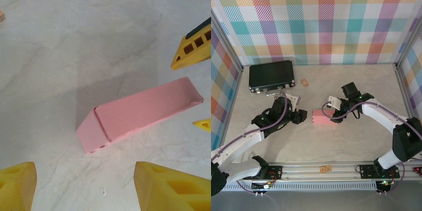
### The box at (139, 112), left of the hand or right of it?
right

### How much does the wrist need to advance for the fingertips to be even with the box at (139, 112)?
10.6 centimeters

